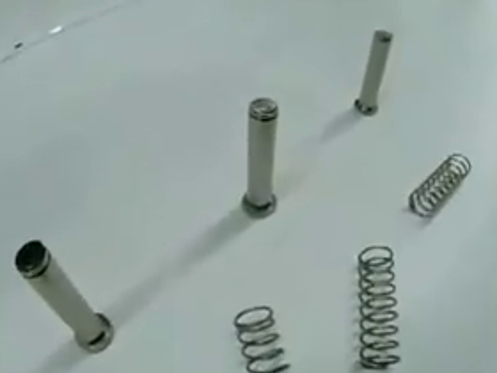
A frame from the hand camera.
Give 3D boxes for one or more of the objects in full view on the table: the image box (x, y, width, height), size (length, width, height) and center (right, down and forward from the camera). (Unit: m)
1. metal cylindrical pin: [14, 240, 100, 113], [0.015, 0.012, 0.058], [-0.063, 0.040, 0.116] m
2. metal cylindrical pin: [241, 98, 38, 120], [0.014, 0.009, 0.058], [0.005, -0.010, 0.163] m

